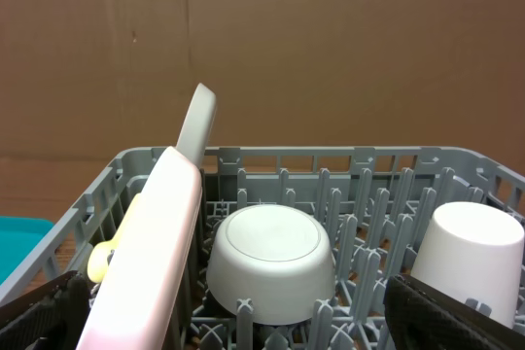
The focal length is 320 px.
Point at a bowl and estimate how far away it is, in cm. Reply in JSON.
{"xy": [272, 261], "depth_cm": 24.1}
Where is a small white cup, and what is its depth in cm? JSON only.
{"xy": [469, 259], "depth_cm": 22.6}
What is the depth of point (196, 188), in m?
0.151
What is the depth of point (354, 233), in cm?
32.0
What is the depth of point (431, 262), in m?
0.250
